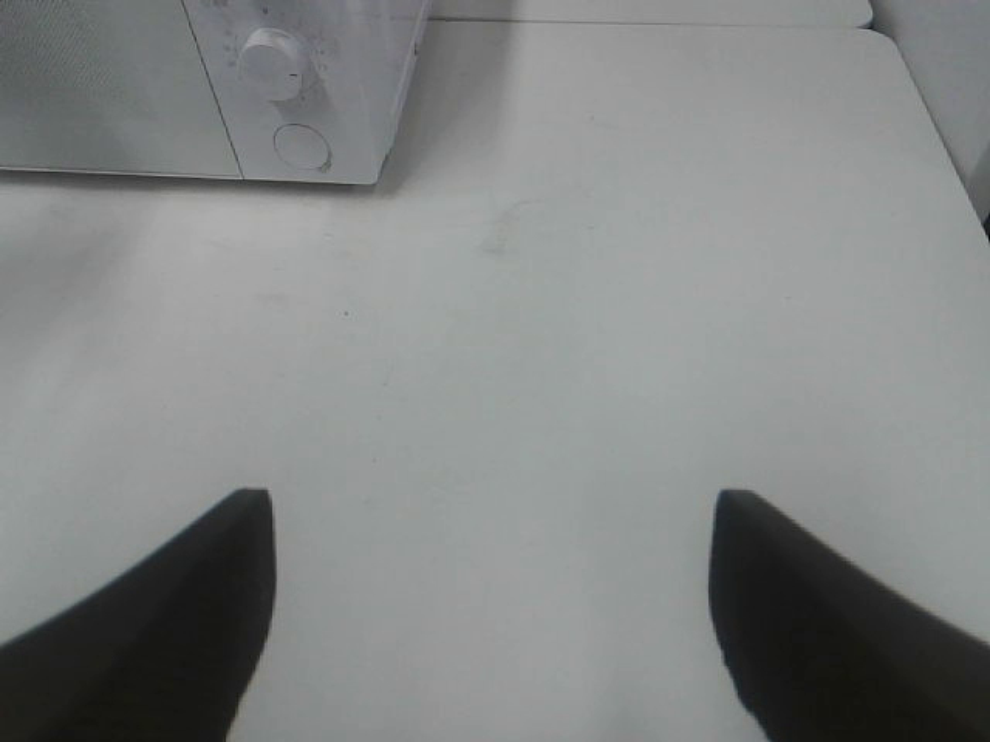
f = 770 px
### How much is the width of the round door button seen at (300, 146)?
Around 0.035 metres

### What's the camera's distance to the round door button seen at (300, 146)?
Around 0.495 metres

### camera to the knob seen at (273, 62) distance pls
Around 0.433 metres

